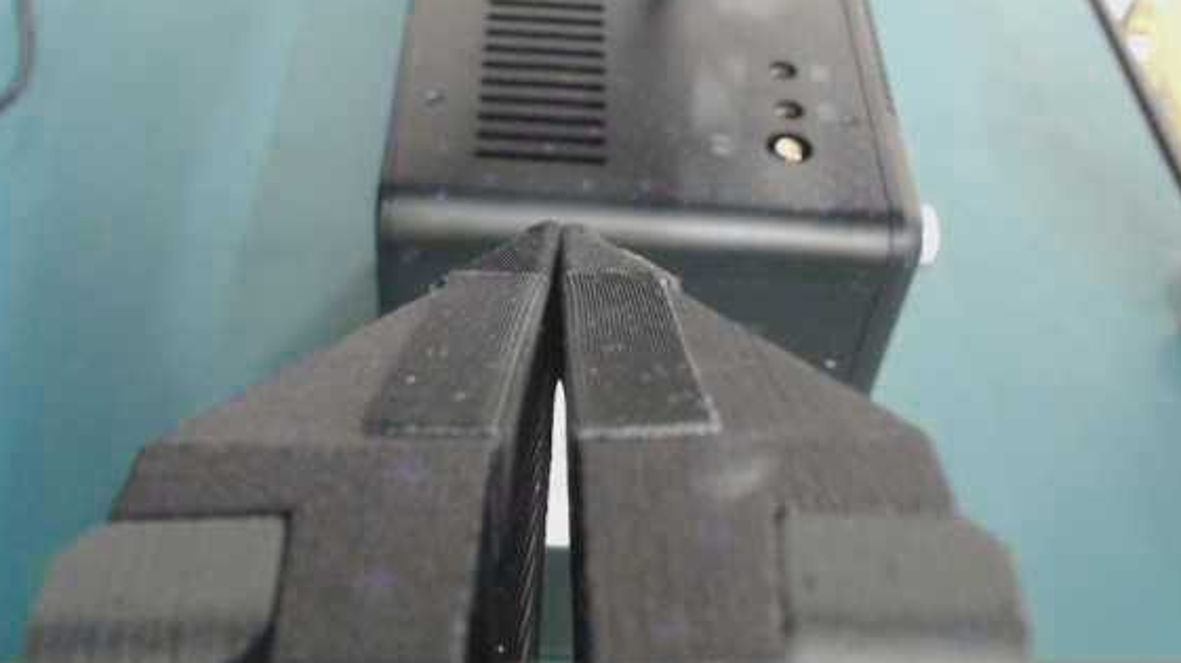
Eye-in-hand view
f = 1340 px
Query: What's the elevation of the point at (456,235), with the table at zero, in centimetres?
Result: 18.3 cm
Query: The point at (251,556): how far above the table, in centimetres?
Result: 33.2 cm
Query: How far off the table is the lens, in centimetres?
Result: 39.0 cm
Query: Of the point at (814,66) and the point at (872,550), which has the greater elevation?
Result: The point at (872,550)
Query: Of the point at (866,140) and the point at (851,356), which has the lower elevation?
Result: The point at (851,356)
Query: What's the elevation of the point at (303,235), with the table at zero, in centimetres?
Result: 0.0 cm
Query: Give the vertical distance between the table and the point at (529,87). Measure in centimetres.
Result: 18.8 cm
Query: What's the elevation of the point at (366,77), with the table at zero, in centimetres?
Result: 0.0 cm
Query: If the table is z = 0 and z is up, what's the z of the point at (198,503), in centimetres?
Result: 33.0 cm
